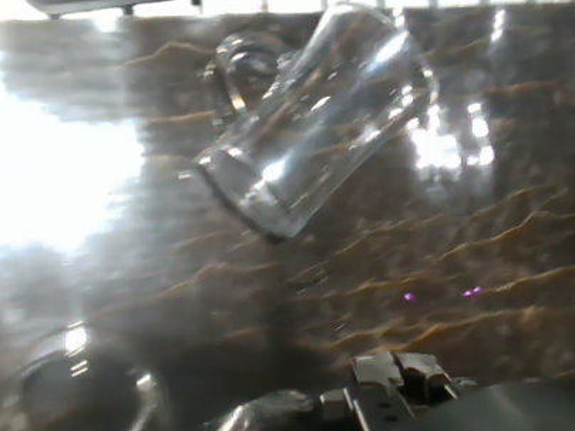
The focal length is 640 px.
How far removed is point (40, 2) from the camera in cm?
39.1

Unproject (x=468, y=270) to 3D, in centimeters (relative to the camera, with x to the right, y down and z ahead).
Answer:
(13.4, 4.1, 47.7)

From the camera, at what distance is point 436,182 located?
473mm

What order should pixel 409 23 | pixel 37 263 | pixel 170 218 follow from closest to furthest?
1. pixel 37 263
2. pixel 170 218
3. pixel 409 23

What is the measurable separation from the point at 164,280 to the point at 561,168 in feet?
1.045

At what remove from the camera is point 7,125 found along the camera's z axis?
0.383 m

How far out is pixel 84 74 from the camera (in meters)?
0.398

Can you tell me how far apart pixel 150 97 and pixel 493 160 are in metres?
0.257

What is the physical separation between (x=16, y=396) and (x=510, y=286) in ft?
1.145

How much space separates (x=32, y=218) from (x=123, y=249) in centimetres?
5.6

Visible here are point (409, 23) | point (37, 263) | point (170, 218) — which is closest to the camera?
point (37, 263)

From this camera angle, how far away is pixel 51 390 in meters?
0.384

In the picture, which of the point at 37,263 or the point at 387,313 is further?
the point at 387,313

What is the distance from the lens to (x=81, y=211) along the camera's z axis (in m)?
0.394

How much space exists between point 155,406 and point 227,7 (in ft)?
0.863

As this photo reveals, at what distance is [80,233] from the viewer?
0.394 m

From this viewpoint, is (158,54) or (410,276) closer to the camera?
(158,54)

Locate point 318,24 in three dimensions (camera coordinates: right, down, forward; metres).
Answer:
(0.021, -0.132, 0.450)

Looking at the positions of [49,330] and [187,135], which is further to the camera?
[187,135]

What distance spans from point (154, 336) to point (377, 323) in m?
0.155

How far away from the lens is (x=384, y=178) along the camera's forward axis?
46.0 centimetres

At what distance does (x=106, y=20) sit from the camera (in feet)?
1.326

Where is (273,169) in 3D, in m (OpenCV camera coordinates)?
(-0.009, -0.031, 0.434)
